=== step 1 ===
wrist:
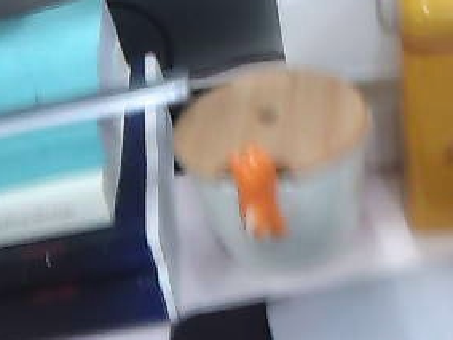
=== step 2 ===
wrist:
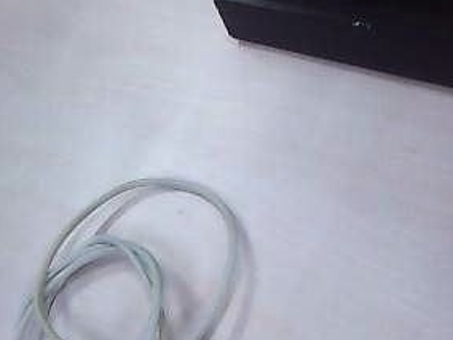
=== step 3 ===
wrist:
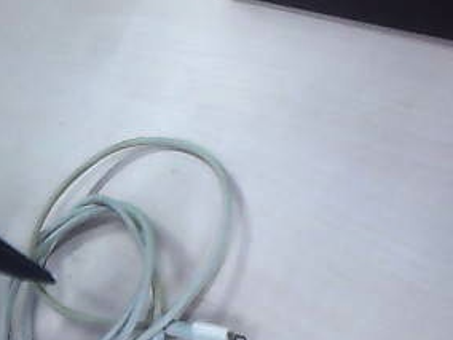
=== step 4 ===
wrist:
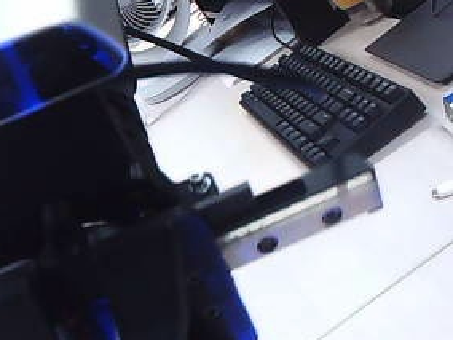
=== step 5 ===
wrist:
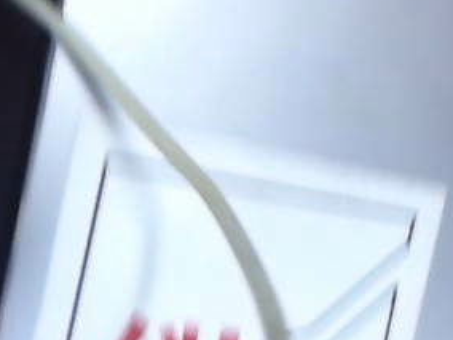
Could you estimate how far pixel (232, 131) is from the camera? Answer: 16.7 cm.
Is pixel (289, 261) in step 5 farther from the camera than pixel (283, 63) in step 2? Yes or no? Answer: No.
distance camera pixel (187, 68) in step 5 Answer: 16.3 cm.
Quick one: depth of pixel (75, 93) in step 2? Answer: 36.4 cm.
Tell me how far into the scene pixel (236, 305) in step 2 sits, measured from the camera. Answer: 27.0 cm.
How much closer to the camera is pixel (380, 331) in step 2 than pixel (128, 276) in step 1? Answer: 13.3 cm.
